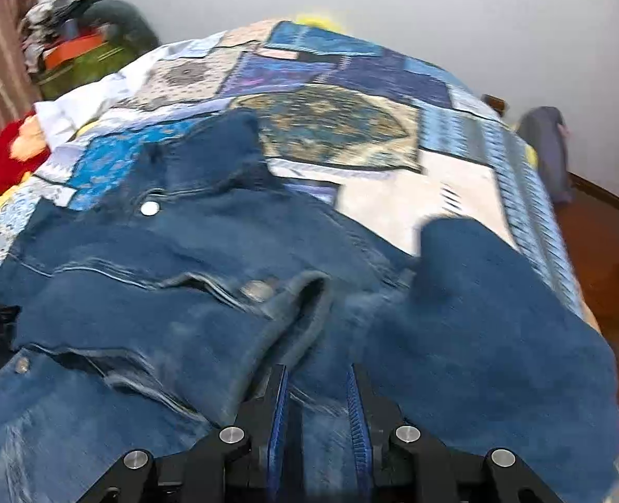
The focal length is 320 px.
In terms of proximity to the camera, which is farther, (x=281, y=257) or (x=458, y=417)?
(x=281, y=257)

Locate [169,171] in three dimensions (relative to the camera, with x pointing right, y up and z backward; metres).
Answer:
(-0.156, 0.093, -0.328)

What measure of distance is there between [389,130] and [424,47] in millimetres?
1194

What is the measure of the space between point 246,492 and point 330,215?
0.690 ft

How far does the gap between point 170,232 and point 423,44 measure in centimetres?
141.6

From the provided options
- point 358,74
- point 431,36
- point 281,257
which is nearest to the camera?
point 281,257

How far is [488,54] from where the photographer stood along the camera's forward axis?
1.06 m

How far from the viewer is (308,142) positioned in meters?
0.33

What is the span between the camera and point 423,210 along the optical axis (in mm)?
259

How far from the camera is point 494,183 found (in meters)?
0.31

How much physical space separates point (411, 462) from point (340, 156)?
0.30 m

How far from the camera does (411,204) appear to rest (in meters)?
0.27

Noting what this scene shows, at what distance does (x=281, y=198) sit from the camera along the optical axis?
0.860 feet

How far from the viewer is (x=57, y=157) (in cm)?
41.3

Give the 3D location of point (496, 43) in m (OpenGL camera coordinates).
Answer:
(0.798, 0.949, -1.004)

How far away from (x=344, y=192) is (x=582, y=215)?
1.63 m

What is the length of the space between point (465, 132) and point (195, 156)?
33.9 centimetres

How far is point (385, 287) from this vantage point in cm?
20.2

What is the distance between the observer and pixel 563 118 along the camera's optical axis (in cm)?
110.2

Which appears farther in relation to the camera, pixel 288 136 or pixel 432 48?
pixel 432 48

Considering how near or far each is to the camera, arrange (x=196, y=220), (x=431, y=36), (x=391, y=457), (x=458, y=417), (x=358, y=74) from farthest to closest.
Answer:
(x=431, y=36) > (x=358, y=74) > (x=196, y=220) > (x=458, y=417) > (x=391, y=457)

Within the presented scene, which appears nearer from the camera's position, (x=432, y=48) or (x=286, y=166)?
(x=286, y=166)

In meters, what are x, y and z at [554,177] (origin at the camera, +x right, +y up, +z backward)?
(1.056, 0.362, -1.064)
